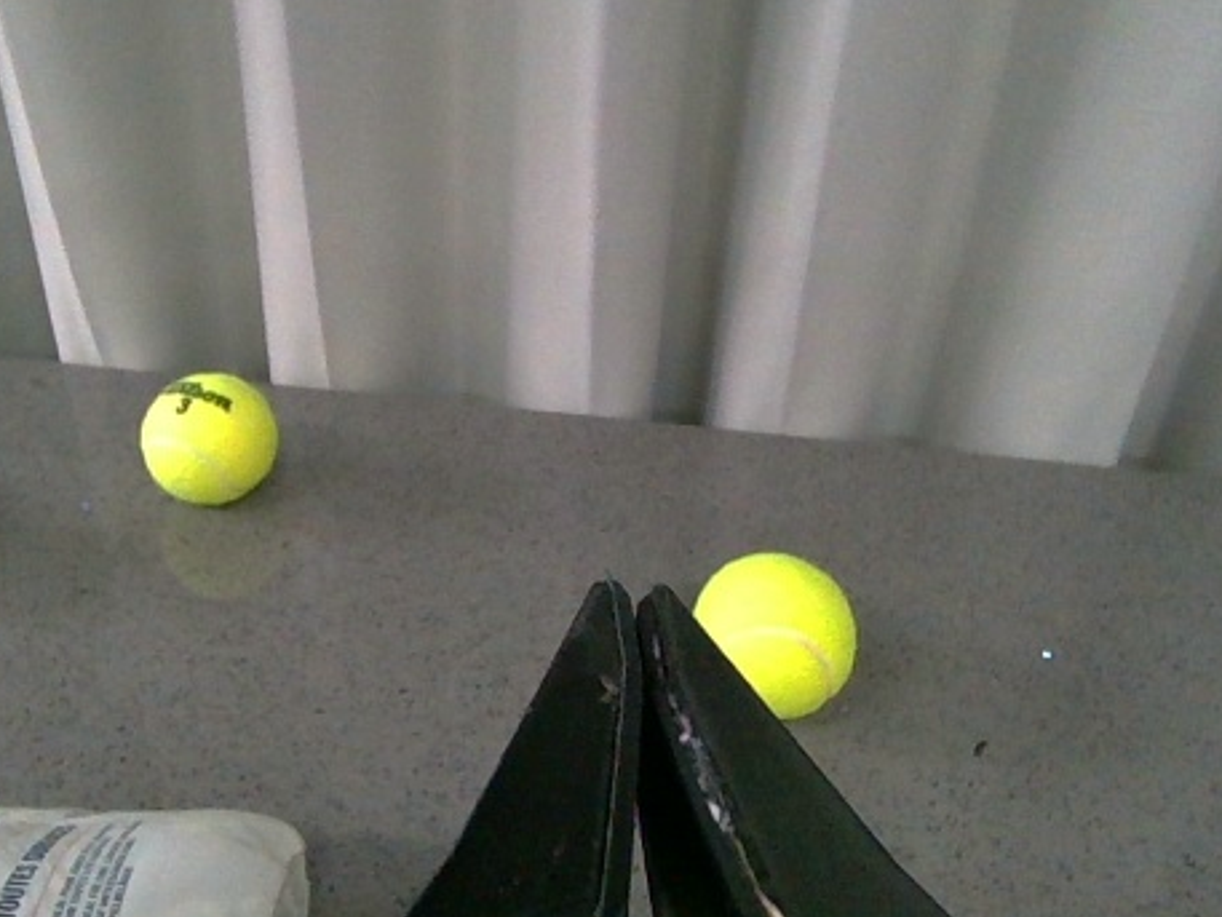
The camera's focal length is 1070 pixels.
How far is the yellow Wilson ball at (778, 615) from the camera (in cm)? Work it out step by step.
Real size ~ 6.4 cm
Edges: (733, 562), (840, 689)
Size in the image = sqrt((840 - 733)**2 + (689 - 562)**2) = 166 px
Distance = focal length * real size / size in the image = 1070 * 6.4 / 166 = 41.3 cm
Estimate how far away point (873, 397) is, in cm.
64.7
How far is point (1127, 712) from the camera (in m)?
0.463
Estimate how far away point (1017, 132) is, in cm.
56.0
